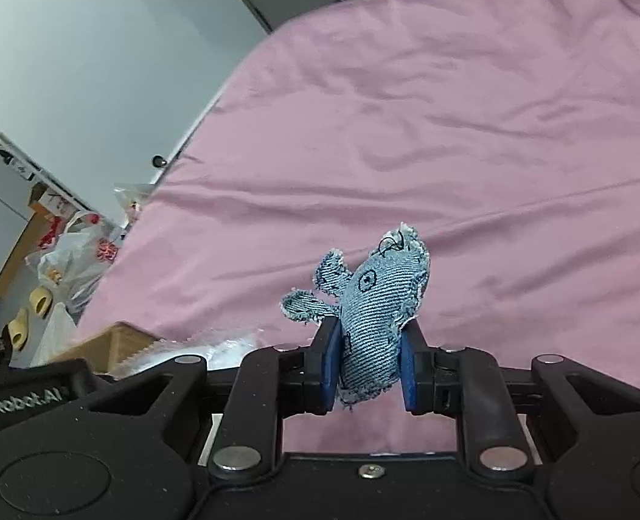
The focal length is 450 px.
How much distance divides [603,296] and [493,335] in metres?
0.062

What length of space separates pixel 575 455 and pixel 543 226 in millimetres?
209

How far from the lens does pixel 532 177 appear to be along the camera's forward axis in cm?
25.7

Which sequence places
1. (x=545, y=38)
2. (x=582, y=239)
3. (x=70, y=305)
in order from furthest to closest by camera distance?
(x=70, y=305)
(x=545, y=38)
(x=582, y=239)

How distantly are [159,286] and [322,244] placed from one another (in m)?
0.197

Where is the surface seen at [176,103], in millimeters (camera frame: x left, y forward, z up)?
(492, 1404, 511)

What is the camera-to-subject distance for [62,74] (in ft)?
3.662

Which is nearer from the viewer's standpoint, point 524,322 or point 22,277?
point 524,322

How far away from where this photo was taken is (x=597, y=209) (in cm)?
21.8

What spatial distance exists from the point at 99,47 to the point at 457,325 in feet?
4.514

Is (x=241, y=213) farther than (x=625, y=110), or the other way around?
(x=241, y=213)

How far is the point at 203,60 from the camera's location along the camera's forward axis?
1.418 m

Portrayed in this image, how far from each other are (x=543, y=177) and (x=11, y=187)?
8.275 feet

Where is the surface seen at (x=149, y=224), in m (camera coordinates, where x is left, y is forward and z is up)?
(0.203, 0.513, 0.039)

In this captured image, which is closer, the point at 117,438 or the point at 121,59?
the point at 117,438

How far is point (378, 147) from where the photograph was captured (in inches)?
13.81

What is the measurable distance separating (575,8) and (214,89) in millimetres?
1385

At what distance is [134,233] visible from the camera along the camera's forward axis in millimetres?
530

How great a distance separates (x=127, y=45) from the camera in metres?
1.224

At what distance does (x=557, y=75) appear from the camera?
0.906ft

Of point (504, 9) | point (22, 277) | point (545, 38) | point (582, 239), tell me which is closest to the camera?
point (582, 239)

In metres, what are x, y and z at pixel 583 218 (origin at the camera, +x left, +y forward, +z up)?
(-0.146, 0.222, 0.021)

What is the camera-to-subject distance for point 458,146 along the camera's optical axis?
12.03 inches
